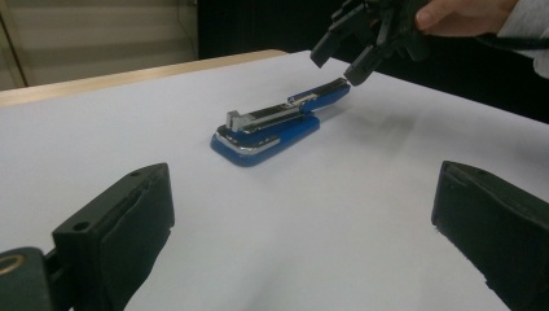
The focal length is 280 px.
Depth of the spot at (439, 14) from the viewer? 284 millimeters
what is distance between the spot at (97, 43) and the spot at (43, 38) 206 millimeters
Tell me which of the spot at (171, 288) and the spot at (43, 38) sits nearer to the lens. The spot at (171, 288)
